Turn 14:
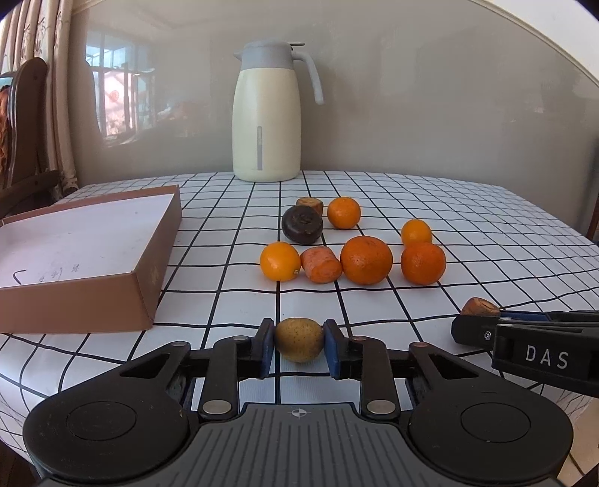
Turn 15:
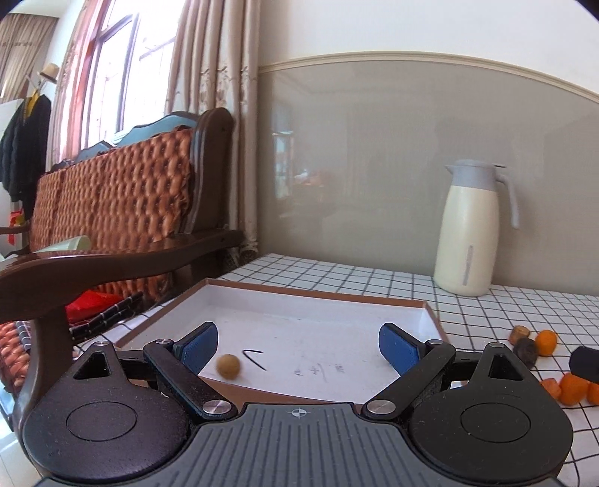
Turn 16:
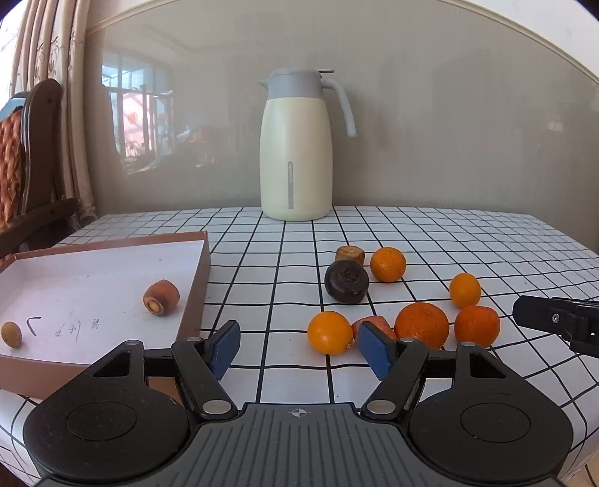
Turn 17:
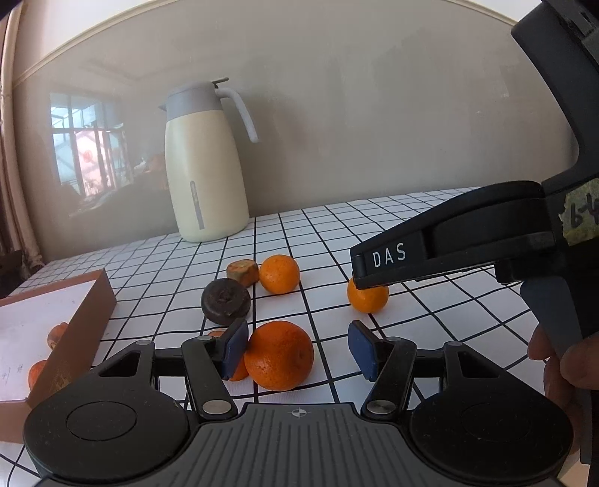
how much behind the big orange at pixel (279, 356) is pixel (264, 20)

The difference in camera distance, pixel (264, 20) minus the big orange at pixel (279, 356), is 291 millimeters.

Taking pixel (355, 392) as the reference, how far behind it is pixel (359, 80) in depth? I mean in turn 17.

How much farther pixel (359, 80) is than pixel (355, 392) from the camera: 356 millimeters.

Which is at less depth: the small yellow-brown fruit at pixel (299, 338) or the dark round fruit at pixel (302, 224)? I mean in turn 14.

Of the small yellow-brown fruit at pixel (299, 338) and the dark round fruit at pixel (302, 224), the lower depth value goes to the small yellow-brown fruit.

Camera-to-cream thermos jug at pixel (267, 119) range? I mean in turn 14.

Measured from the camera, the cream thermos jug at pixel (267, 119) is 444 millimeters away.

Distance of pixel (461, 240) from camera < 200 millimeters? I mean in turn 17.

yep

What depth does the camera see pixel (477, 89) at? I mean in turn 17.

Seen from the camera, pixel (477, 89) lies at a depth of 530 millimeters.

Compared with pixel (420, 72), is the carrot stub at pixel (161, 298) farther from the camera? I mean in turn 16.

nope

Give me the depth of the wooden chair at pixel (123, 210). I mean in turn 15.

The range from the camera to the wooden chair at pixel (123, 210) is 716 millimeters.

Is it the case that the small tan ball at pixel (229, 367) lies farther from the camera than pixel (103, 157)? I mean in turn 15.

nope

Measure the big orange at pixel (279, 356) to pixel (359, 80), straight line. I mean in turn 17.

The segment joining the big orange at pixel (279, 356) and pixel (359, 80) has a length of 587 millimeters.

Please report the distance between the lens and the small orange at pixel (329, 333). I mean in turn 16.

The camera is separated from the small orange at pixel (329, 333) by 191 millimeters.

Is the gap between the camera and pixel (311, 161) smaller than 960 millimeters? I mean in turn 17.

yep

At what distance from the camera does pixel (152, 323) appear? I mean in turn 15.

Relative to the camera, pixel (152, 323) sits at a depth of 288 millimeters.

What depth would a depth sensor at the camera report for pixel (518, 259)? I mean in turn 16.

The camera depth at pixel (518, 259) is 334 millimeters.

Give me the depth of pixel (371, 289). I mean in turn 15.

Pixel (371, 289) sits 533 millimeters from the camera.

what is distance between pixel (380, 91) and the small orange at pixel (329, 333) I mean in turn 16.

Taking depth into account, pixel (380, 91) and the small orange at pixel (329, 333) are 543 millimeters apart.

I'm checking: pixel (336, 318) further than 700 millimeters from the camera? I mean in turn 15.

nope

